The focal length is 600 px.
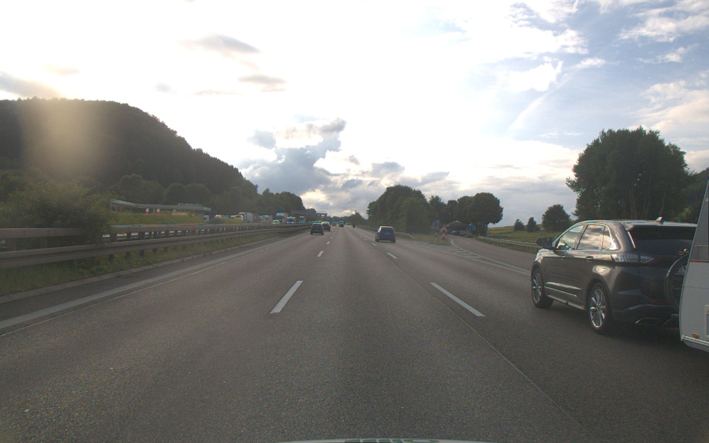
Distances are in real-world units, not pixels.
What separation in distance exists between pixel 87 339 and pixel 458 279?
1131 cm

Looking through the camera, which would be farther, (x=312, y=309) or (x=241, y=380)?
(x=312, y=309)

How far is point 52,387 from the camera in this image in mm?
5516

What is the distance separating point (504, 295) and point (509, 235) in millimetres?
52586

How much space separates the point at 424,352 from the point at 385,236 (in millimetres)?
46318

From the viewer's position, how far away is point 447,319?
973 centimetres

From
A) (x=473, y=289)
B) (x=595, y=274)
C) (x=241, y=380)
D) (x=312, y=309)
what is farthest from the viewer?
(x=473, y=289)

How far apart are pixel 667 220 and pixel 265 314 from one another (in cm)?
623

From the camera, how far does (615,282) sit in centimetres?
823

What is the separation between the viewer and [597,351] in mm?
7548

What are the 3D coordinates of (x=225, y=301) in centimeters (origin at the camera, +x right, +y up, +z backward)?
(-262, -156, -1161)

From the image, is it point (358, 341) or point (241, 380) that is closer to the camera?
point (241, 380)

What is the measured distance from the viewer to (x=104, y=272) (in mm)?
15352

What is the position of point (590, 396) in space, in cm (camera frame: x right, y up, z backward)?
(210, -155, -542)

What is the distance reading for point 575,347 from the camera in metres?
7.73

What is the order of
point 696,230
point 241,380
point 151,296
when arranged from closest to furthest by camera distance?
point 241,380 < point 696,230 < point 151,296

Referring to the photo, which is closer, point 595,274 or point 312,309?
point 595,274

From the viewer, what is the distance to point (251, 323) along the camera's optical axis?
917 cm

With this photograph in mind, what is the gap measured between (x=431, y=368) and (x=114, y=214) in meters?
11.8

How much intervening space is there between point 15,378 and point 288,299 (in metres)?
6.43

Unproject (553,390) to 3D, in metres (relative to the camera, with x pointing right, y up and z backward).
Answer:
(1.84, -1.56, -5.66)

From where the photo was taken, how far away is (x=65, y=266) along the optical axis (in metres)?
14.3

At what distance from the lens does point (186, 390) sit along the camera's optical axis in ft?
18.2
